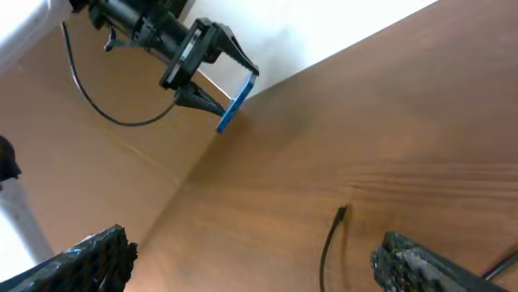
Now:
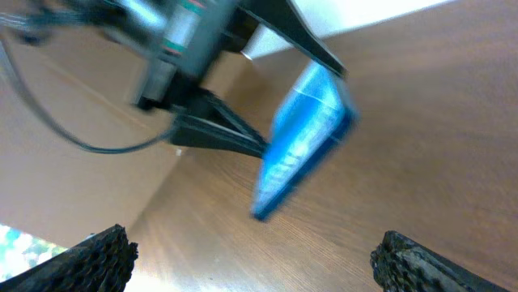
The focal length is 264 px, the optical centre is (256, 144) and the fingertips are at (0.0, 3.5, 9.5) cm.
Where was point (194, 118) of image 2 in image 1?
[187, 92]
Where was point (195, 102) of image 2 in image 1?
[188, 87]
